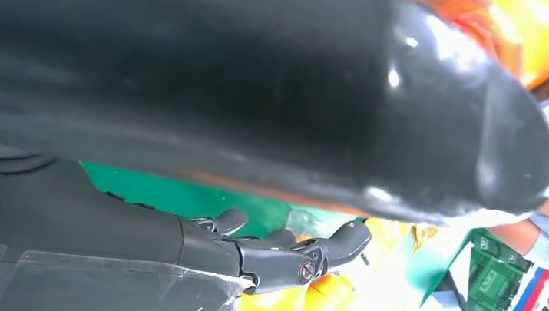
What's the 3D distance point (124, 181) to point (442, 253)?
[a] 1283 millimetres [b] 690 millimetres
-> b
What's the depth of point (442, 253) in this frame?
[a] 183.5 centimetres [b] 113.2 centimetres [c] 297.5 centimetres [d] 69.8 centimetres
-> d
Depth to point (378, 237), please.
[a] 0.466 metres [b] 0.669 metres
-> a
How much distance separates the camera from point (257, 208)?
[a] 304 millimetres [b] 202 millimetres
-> a
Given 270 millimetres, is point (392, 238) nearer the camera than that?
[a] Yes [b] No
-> b
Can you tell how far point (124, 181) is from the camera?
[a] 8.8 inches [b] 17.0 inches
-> a
